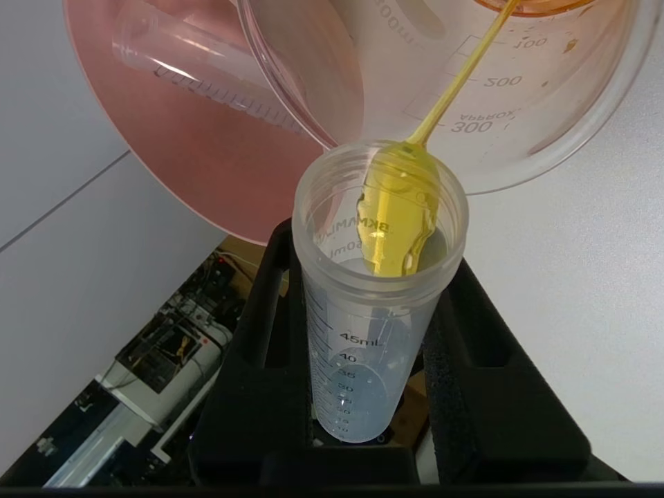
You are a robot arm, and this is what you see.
> Distance from camera: which is greater, pixel (x=526, y=261) or pixel (x=346, y=54)?
pixel (x=526, y=261)
> I'd like the distance from the camera to pixel (x=119, y=404). I need it in centimetres. Digits only.
250.0
> Can you tell me which is farther away, pixel (x=489, y=202) or pixel (x=61, y=141)?
pixel (x=61, y=141)
> How much further from the lens than pixel (x=386, y=111) is pixel (x=599, y=370) in centimetres? Digits only.
4.9
> how far is pixel (x=489, y=202) from pixel (x=526, y=261) in real life
I need it in centimetres. Digits only.
4.5
